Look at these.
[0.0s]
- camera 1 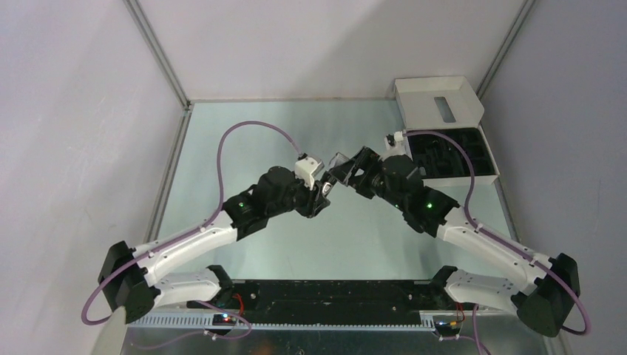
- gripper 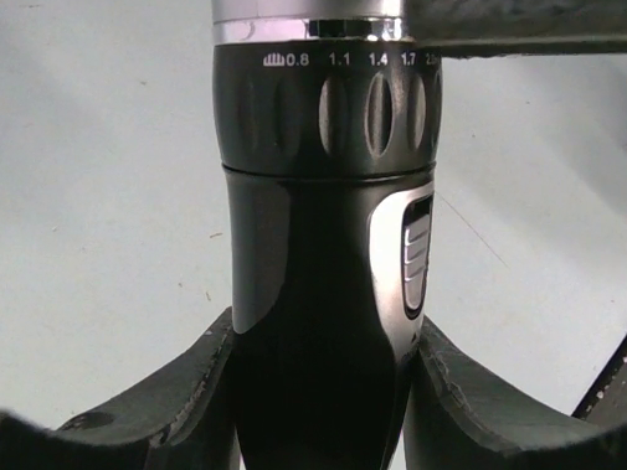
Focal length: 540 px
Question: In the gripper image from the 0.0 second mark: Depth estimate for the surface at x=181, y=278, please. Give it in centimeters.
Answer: ~31.3 cm

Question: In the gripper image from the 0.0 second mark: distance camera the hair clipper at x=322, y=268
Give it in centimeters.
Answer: ~8.7 cm

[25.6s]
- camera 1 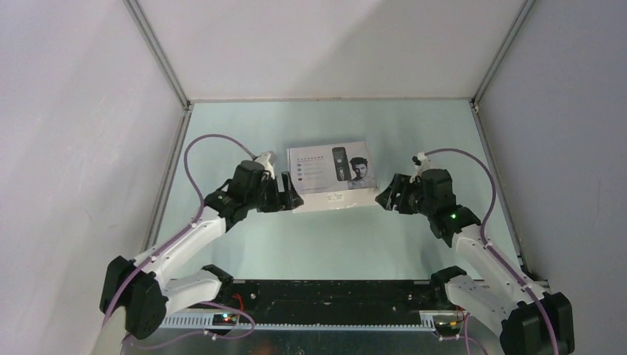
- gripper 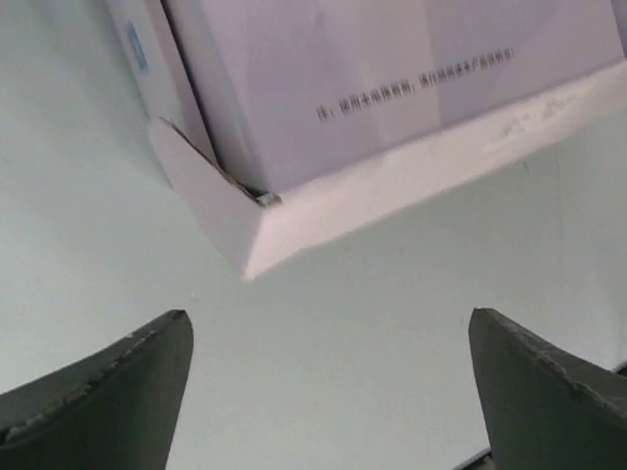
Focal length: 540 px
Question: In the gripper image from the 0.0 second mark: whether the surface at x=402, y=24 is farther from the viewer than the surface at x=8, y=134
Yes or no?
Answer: No

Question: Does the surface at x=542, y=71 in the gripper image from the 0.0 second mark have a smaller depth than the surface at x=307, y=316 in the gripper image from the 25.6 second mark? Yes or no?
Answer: No

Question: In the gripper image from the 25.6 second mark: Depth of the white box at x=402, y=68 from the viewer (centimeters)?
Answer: ~18.1 cm

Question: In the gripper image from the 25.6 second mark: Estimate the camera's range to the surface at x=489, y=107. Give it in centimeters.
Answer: ~19.4 cm

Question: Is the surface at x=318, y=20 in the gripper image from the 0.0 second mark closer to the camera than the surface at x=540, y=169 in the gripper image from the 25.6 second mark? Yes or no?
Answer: Yes

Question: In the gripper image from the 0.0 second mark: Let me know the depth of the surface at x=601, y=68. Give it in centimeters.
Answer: ~40.2 cm

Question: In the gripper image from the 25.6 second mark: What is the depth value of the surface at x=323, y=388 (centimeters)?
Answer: ~28.6 cm

